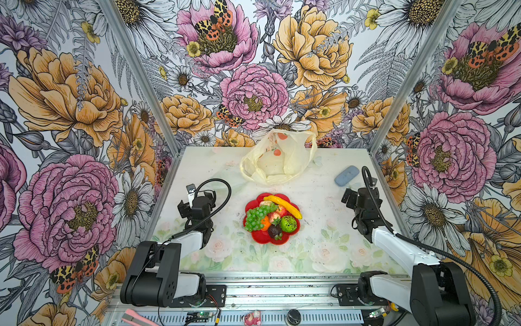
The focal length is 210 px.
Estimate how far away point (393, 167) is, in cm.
109.2
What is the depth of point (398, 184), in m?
1.052
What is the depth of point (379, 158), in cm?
122.1
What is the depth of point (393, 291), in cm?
55.1
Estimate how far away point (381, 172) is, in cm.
119.7
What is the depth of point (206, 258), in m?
0.849
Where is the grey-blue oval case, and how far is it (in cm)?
(345, 177), 106.8 cm
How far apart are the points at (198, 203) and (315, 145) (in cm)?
61.4
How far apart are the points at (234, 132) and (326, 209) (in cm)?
65.0
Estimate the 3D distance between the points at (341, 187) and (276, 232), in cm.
43.9
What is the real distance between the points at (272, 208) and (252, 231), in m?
0.127
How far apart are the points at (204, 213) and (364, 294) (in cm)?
60.0
